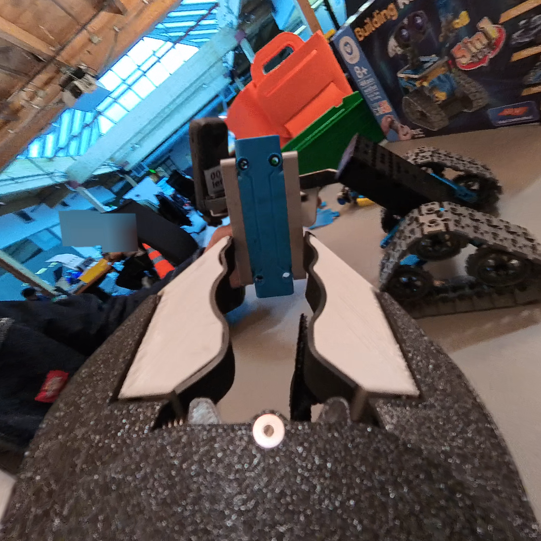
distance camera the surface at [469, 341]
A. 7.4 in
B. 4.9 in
A
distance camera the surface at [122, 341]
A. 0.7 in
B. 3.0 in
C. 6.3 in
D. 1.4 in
B
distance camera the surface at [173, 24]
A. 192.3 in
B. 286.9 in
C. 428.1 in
A
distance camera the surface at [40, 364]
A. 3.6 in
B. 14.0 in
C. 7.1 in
B
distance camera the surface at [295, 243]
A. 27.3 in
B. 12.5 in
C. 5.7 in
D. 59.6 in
C
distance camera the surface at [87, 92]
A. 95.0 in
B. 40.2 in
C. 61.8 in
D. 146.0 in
D
